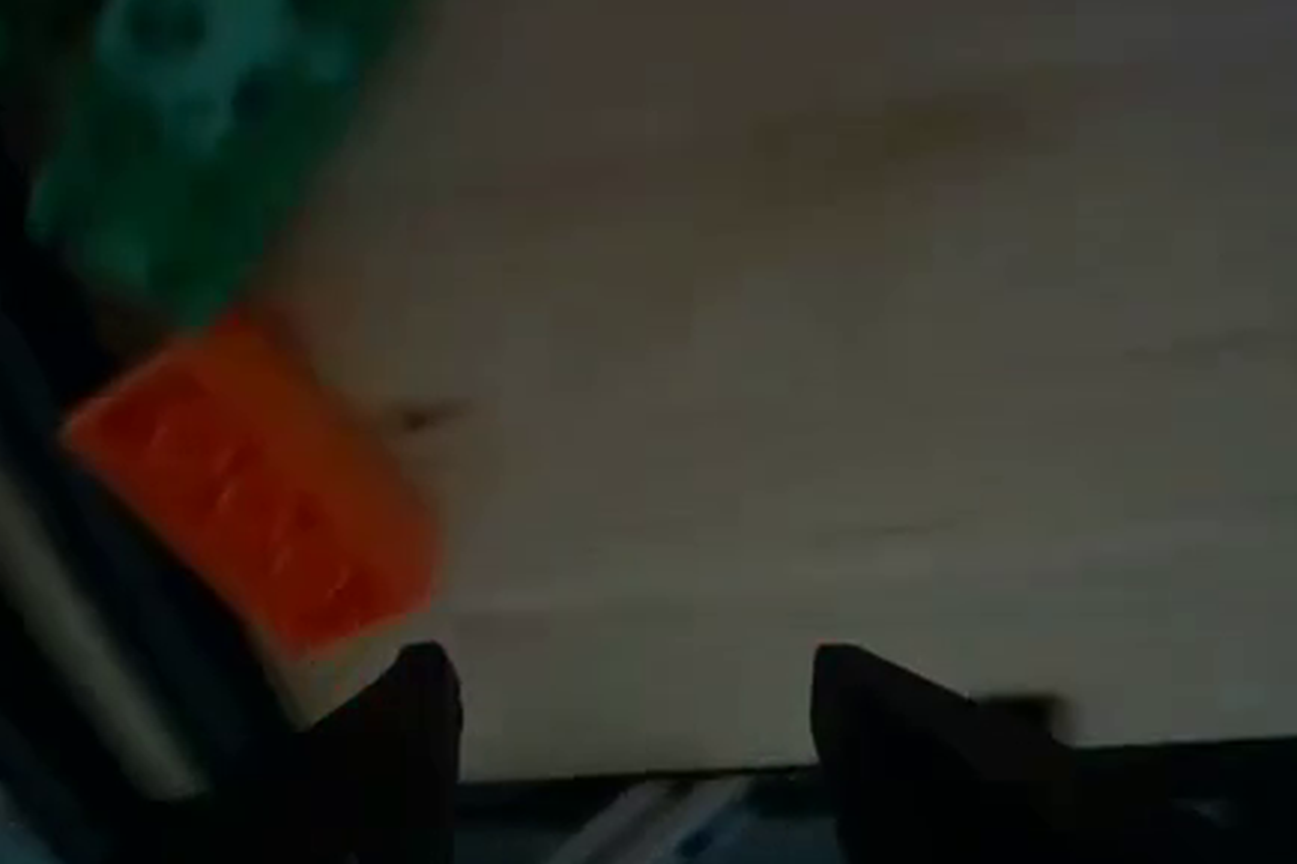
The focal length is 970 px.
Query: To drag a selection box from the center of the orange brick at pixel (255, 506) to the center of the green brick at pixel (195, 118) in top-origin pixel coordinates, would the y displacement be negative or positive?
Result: negative
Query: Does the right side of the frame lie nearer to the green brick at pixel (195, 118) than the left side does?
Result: no
